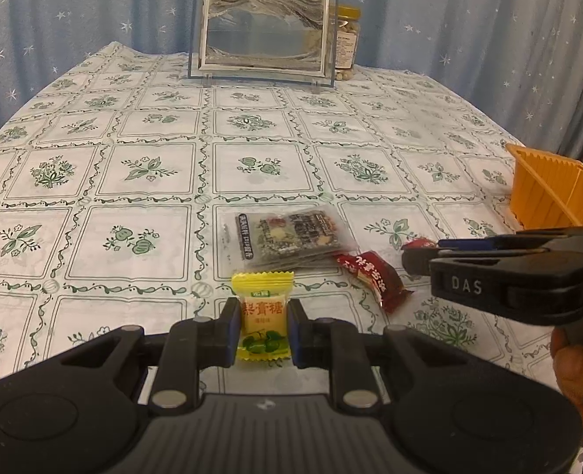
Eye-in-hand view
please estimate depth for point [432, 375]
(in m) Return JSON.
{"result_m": 0.067}
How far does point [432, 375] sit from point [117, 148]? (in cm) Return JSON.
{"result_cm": 31.6}
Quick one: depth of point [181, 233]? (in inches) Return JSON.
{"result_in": 8.6}
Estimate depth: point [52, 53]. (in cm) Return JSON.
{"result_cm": 50.4}
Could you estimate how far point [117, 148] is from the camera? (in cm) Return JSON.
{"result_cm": 27.9}
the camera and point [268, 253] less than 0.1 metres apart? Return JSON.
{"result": false}
